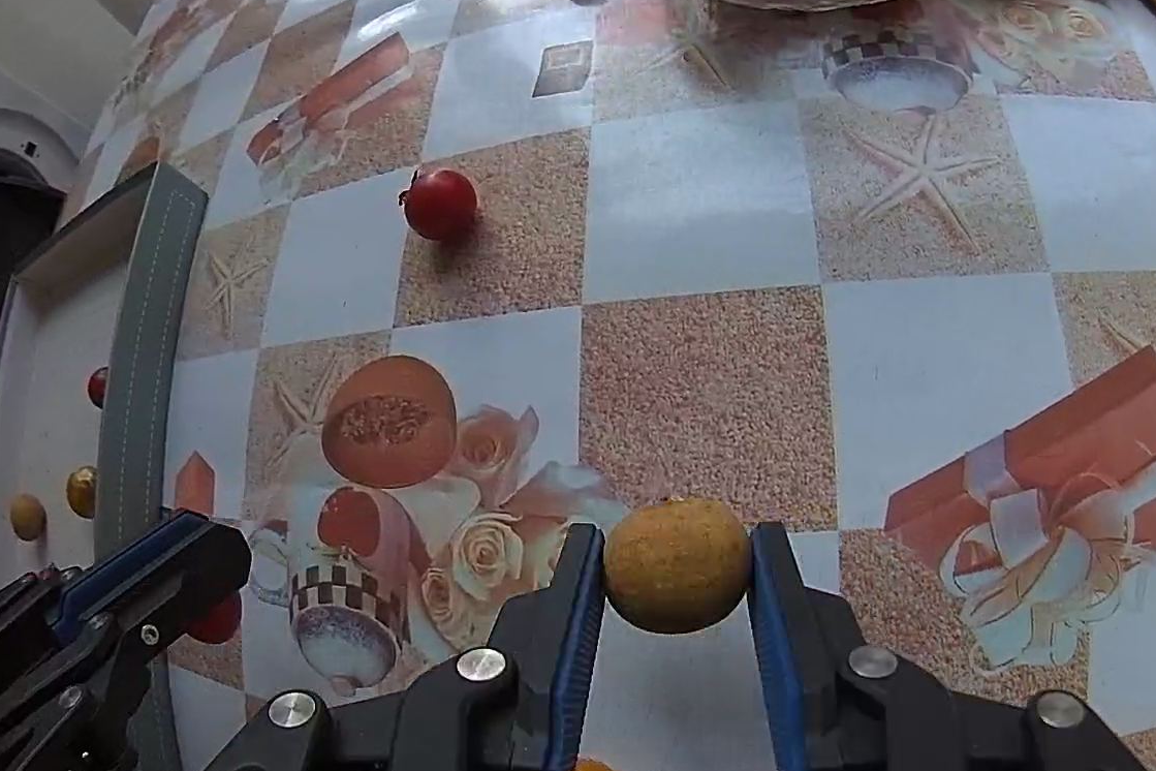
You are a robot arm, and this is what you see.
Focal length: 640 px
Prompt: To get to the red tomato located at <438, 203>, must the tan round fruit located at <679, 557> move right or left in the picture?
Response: left

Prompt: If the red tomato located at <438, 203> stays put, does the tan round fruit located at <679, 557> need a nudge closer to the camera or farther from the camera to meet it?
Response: farther

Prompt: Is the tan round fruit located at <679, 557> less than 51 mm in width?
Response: Yes.

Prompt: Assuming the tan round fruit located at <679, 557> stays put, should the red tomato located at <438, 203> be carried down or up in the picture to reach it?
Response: down

